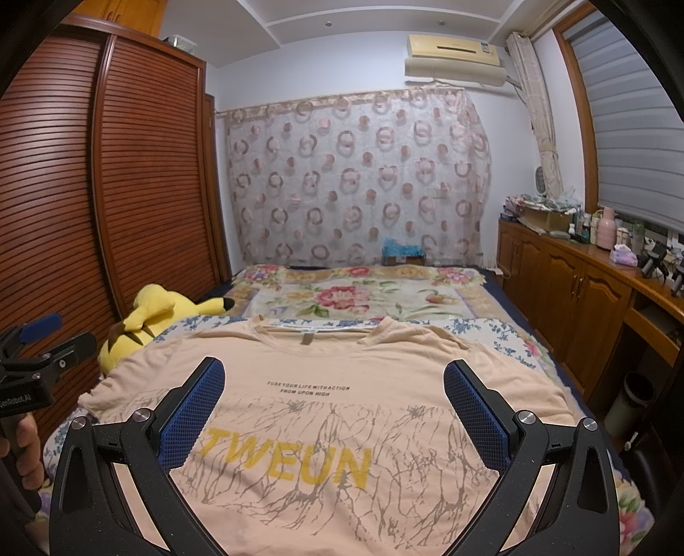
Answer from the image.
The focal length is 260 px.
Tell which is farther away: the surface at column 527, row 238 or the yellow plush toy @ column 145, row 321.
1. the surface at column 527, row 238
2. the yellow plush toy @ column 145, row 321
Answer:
1. the surface at column 527, row 238
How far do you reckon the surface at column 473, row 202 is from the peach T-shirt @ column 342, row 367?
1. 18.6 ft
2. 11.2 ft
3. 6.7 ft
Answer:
3. 6.7 ft
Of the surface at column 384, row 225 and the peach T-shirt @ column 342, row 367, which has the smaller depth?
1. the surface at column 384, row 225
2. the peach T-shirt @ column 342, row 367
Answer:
2. the peach T-shirt @ column 342, row 367
